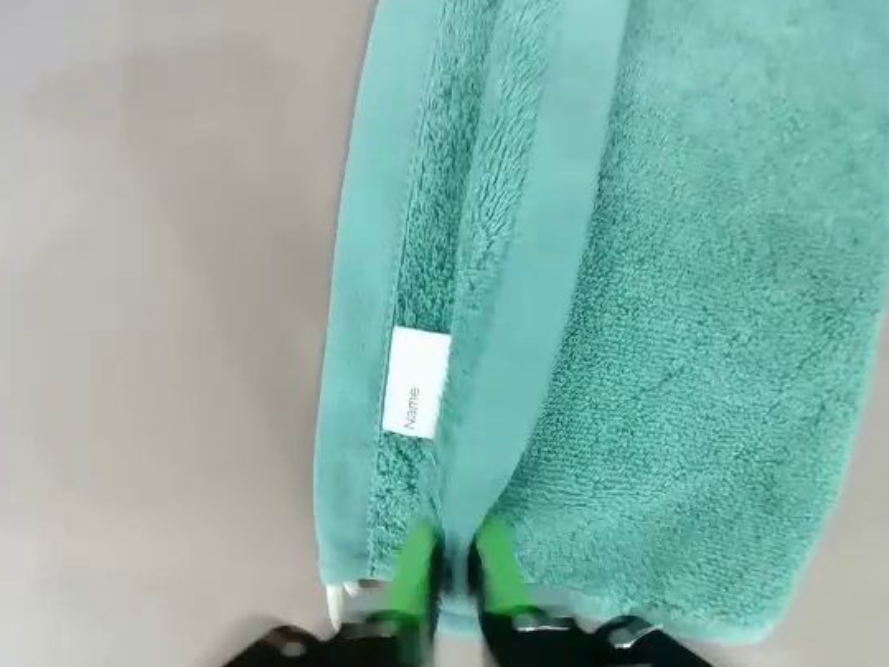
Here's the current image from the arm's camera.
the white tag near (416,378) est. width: 0.017 meters.
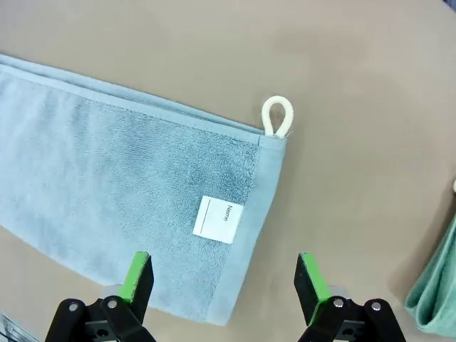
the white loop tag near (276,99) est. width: 0.024 meters.
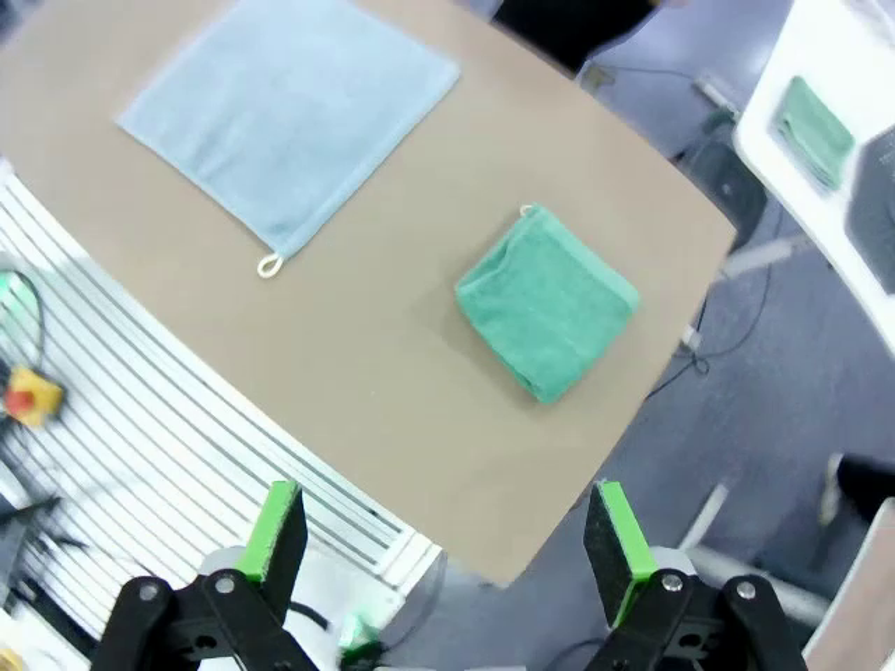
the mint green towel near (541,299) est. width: 0.175 meters.
